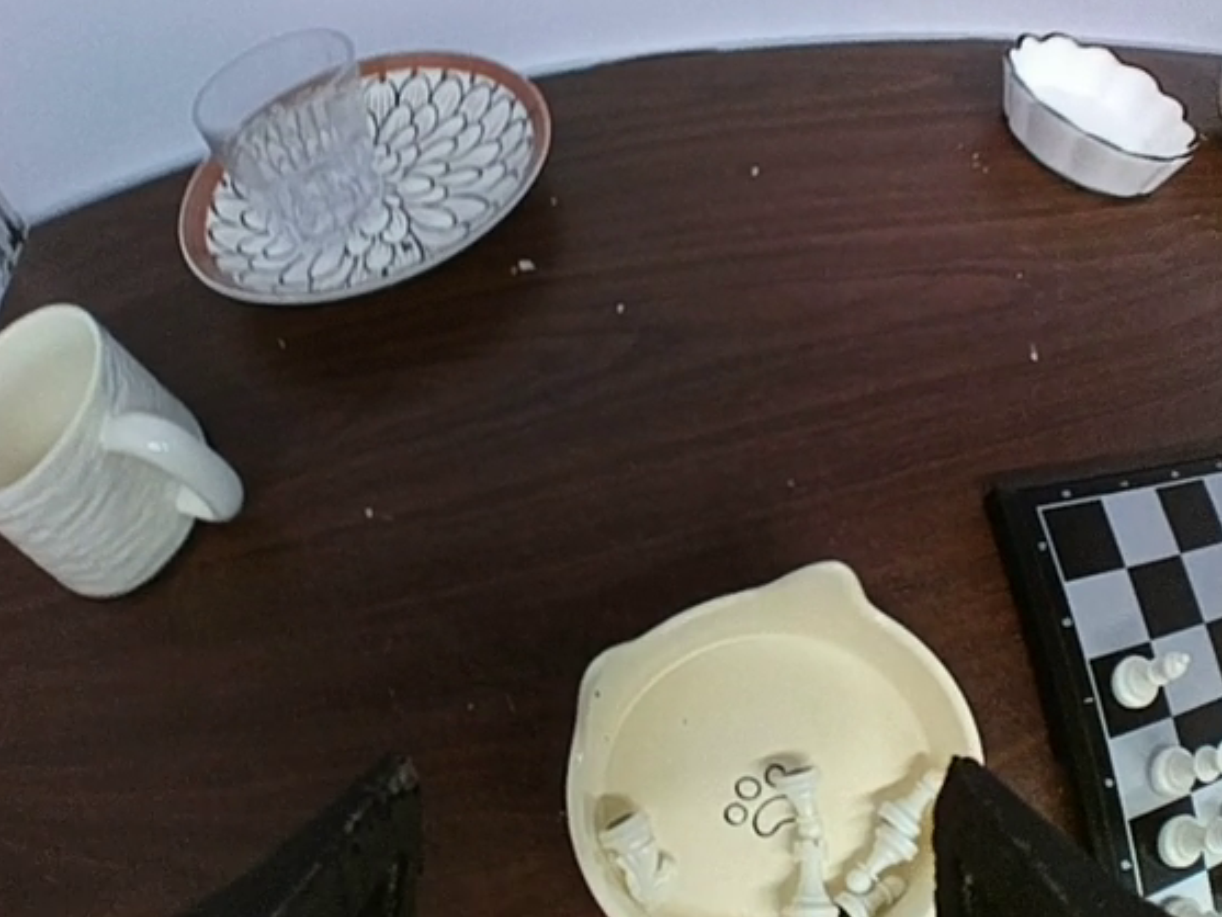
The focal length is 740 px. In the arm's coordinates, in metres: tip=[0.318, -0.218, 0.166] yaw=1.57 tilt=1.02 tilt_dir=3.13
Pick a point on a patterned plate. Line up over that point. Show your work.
Patterned plate: pixel (461, 126)
Going straight down, the gripper lands at: (669, 837)
Gap right in the picture ≈ -0.125 m
Gap up in the picture ≈ 0.353 m
Picture right, in the arm's axes = (cos(yaw), sin(yaw)) = (cos(1.57), sin(1.57)) = (0.001, 1.000)
Picture up, in the arm's axes = (-sin(yaw), cos(yaw)) = (-1.000, 0.001)
Move = gap right × picture right + gap up × picture up = -0.125 × (0.001, 1.000) + 0.353 × (-1.000, 0.001) = (-0.353, -0.125) m
New position = tip + move = (0.318, -0.218) + (-0.353, -0.125) = (-0.035, -0.343) m
Length of the move = √((-0.353)² + (-0.125)²) = 0.374 m
Already lined up (within 0.02 m)? 0.374 ≥ 0.02, so no
